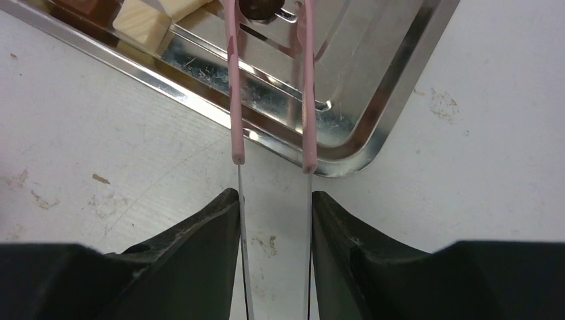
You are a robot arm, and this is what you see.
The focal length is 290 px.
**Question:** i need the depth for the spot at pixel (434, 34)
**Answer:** Depth: 0.196m.

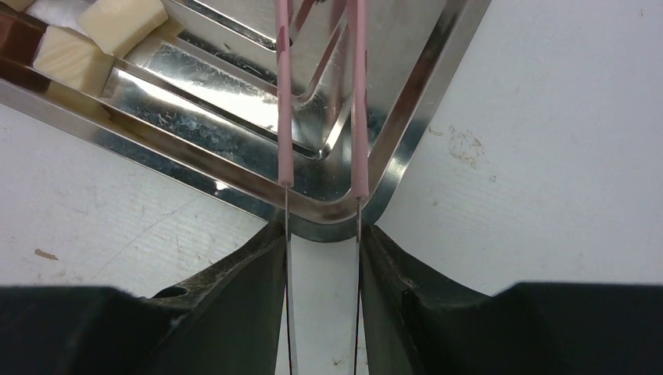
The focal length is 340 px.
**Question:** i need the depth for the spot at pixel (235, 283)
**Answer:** Depth: 0.078m.

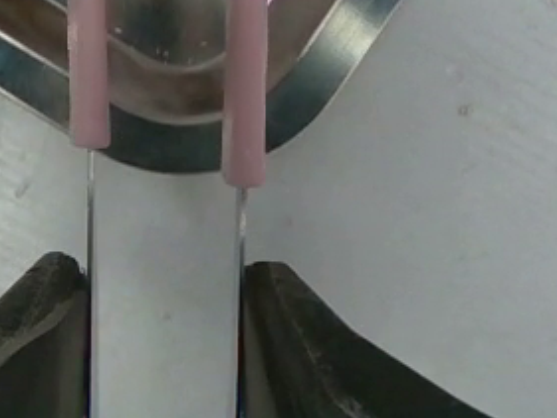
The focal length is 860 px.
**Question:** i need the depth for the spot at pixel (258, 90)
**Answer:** Depth: 0.125m.

